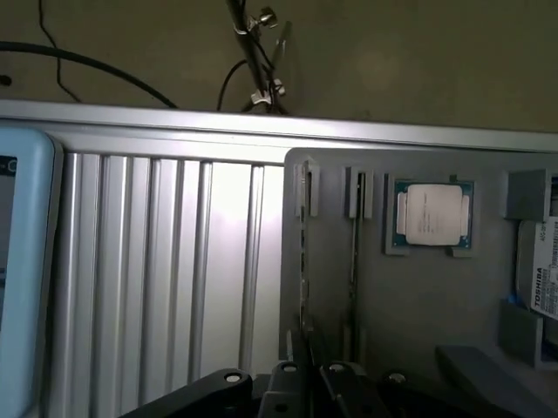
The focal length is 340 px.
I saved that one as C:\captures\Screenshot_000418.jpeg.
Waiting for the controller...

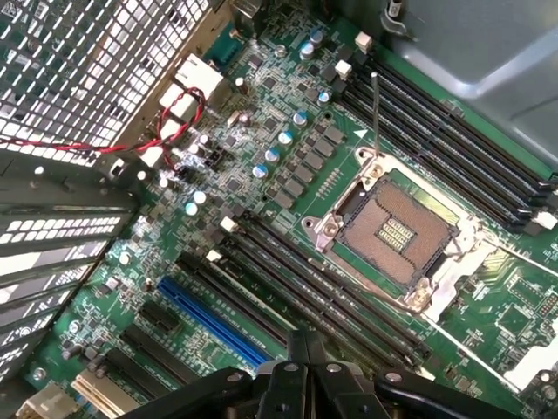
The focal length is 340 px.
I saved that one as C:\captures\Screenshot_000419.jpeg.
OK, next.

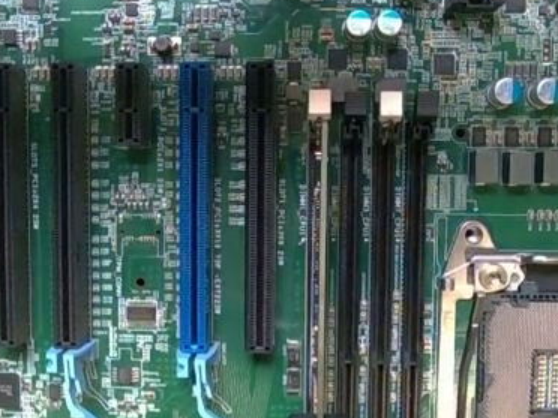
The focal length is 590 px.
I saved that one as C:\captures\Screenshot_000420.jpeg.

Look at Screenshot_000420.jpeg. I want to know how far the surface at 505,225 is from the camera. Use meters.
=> 0.188 m or so.
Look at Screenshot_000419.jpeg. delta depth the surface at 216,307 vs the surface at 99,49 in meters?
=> The gap is 0.084 m.
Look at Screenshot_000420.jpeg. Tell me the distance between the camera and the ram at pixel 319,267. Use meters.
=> I'd estimate 0.186 m.
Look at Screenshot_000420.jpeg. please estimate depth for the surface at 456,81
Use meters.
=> About 0.186 m.
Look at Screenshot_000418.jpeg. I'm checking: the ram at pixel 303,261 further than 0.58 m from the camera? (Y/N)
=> N
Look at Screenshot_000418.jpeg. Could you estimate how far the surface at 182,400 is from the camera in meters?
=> That's 0.087 m.
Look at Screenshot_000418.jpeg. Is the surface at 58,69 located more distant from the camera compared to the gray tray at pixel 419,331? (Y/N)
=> Y
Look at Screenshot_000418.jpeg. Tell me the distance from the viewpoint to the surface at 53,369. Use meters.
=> Looks like 0.273 m.
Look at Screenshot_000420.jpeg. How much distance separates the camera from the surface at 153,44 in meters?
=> Somewhere near 0.187 m.
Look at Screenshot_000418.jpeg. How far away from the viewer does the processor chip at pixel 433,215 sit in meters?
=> Looks like 0.241 m.
